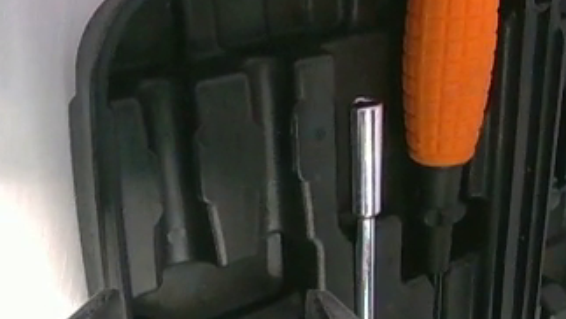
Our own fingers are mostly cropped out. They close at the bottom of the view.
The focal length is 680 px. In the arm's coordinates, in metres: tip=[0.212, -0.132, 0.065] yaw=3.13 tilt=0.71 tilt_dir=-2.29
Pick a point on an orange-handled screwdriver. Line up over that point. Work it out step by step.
Orange-handled screwdriver: pixel (449, 48)
Spot straight below the gripper: (148, 255)
Offset right in the picture ≈ 0.088 m
Offset up in the picture ≈ 0.049 m
Picture right, in the arm's axes = (cos(yaw), sin(yaw)) = (cos(3.13), sin(3.13)) = (-1.000, 0.012)
Picture up, in the arm's axes = (-sin(yaw), cos(yaw)) = (-0.012, -1.000)
Move = offset right × picture right + offset up × picture up = 0.088 × (-1.000, 0.012) + 0.049 × (-0.012, -1.000) = (-0.089, -0.048) m
Goal = tip + move = (0.212, -0.132) + (-0.089, -0.048) = (0.123, -0.180) m
Length of the move = √((-0.089)² + (-0.048)²) = 0.101 m
Lined up before moving (within 0.02 m)? 0.101 ≥ 0.02, so no
